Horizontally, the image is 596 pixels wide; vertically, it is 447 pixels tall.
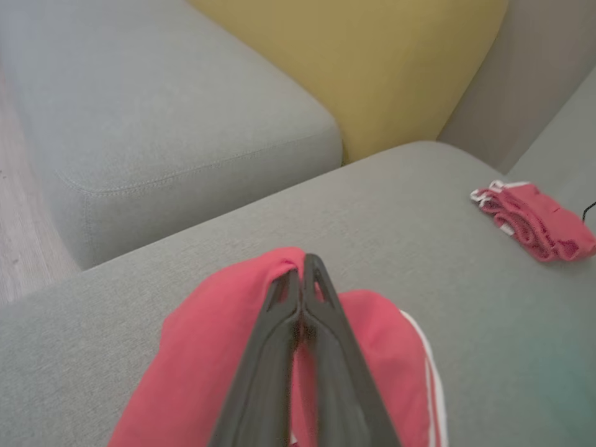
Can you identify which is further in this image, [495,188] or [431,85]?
[431,85]

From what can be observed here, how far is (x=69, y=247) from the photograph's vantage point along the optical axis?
1.563ft

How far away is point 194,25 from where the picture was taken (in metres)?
0.87

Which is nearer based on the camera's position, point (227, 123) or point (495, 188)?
point (495, 188)

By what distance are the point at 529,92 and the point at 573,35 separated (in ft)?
0.42

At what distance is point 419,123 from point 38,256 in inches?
38.54

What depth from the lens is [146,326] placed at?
27.6 cm

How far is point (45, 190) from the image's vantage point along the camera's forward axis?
1.574 ft

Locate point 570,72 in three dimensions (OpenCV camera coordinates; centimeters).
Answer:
(57.8, -32.2, 62.2)

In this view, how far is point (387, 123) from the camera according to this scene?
2.257ft

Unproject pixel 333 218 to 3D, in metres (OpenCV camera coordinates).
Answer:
(0.048, -0.007, 0.415)

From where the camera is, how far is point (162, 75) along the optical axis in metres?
0.62

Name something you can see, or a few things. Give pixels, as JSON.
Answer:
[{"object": "red cloth", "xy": [201, 348]}]

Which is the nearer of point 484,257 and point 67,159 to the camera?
point 484,257

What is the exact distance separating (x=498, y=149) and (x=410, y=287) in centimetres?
64.9

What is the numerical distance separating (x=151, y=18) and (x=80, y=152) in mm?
576

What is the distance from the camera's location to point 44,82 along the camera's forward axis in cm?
57.4

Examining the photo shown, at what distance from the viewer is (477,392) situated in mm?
281
